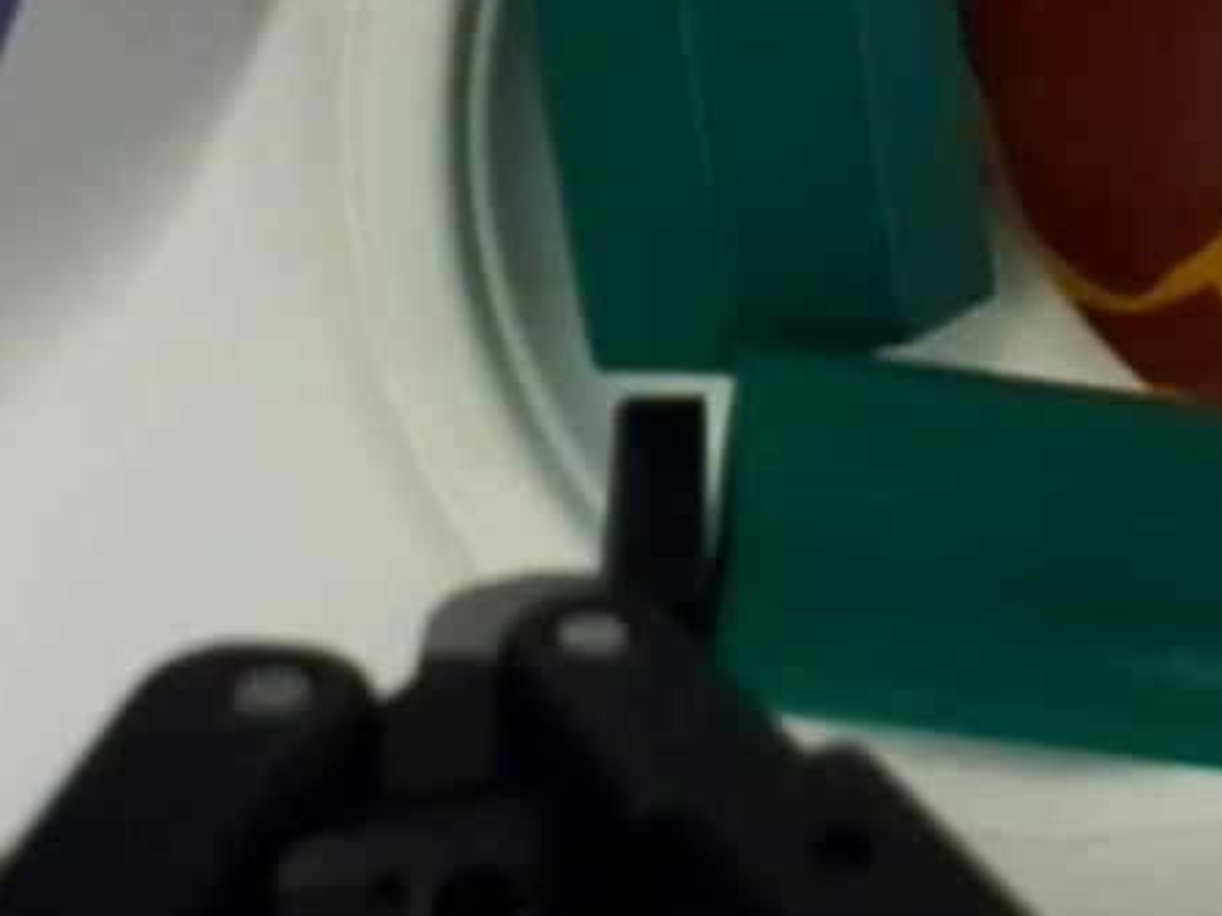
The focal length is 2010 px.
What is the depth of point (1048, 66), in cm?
18.8
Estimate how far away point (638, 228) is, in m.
0.176
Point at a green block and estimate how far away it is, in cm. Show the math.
Position in the image: (750, 23)
Opposite edges: (553, 162), (967, 101)
Size in pixels = √((967 − 553)² + (162 − 101)²) = 418 px
Actual size ≈ 3.7 cm
Distance = focal length × actual size / size in pixels = 2010 × 3.7 / 418 = 17.8 cm
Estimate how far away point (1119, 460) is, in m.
0.158
